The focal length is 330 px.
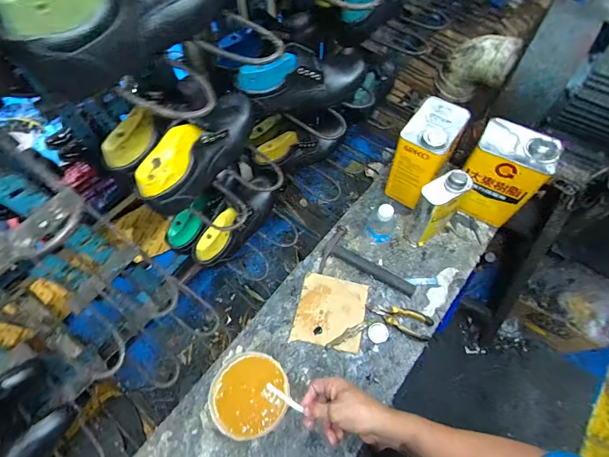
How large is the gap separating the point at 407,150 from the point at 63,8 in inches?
24.91

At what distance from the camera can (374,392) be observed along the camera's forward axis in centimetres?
69.3

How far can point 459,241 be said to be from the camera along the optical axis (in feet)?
2.72

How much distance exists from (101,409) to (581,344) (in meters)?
1.61

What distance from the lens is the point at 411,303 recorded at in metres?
0.77

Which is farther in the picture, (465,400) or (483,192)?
(465,400)

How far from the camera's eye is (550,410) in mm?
1261

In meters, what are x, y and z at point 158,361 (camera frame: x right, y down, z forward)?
(-0.573, 0.520, 1.312)

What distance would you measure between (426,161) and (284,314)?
0.46m

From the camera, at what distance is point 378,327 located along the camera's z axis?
0.74 m

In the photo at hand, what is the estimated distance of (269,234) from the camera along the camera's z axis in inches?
64.53

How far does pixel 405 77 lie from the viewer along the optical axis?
1.68m

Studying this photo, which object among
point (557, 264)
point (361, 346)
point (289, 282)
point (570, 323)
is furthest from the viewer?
point (570, 323)

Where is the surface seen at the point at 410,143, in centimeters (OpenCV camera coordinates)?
(23.3, -18.6, 73.6)

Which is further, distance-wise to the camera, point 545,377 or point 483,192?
point 545,377

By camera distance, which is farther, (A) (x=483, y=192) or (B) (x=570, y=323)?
(B) (x=570, y=323)

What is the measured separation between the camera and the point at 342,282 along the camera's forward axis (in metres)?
0.79

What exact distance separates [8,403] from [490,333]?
1.45 m

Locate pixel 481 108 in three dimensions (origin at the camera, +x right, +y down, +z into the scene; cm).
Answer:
(49.0, -33.3, 92.9)

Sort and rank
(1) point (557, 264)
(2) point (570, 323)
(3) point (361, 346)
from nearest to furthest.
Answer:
1. (3) point (361, 346)
2. (1) point (557, 264)
3. (2) point (570, 323)

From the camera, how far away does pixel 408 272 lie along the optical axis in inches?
31.95

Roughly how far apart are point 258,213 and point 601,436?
4.847 ft

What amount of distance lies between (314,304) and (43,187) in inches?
22.39
